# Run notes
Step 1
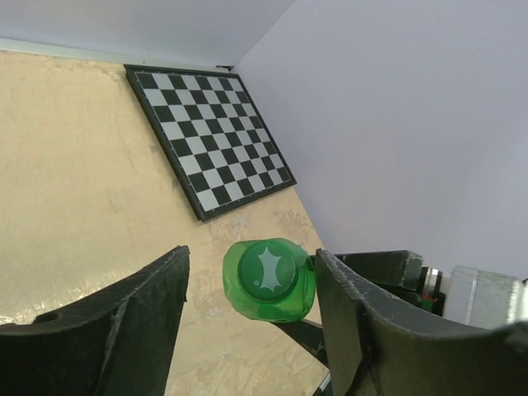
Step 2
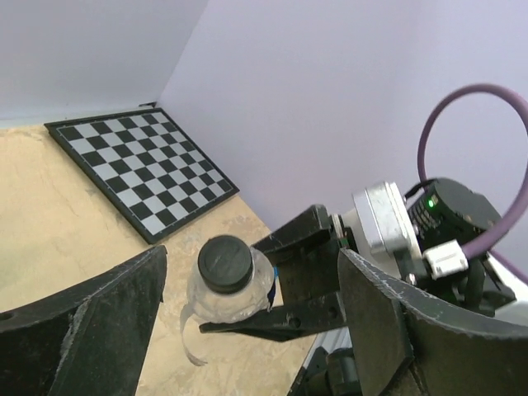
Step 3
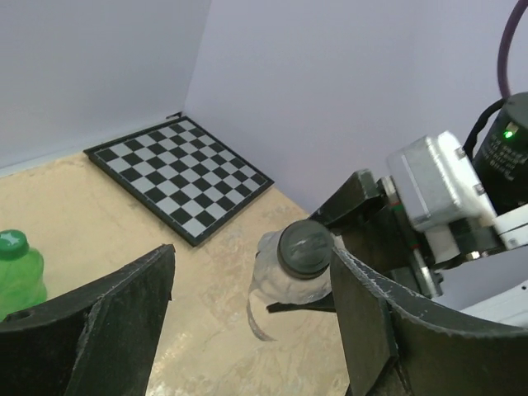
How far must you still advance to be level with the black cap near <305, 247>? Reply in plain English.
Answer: 0.5 inches or so.
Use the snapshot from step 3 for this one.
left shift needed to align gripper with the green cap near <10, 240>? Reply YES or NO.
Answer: YES
